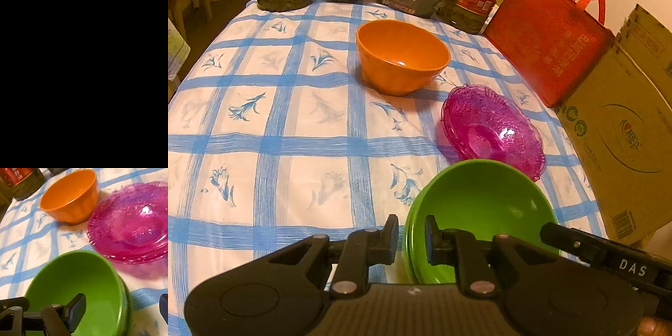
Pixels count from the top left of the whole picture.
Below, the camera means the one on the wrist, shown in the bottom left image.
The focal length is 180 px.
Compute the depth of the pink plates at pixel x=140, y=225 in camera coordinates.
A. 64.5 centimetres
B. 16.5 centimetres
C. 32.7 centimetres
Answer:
C
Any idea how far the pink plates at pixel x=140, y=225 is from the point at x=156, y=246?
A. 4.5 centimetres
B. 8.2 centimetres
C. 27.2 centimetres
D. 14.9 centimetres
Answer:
B
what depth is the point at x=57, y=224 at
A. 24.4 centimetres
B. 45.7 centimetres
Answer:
B
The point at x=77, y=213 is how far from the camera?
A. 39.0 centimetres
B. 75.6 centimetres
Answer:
A
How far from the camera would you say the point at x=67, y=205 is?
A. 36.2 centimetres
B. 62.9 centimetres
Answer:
A
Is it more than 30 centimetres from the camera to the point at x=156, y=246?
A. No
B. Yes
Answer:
A
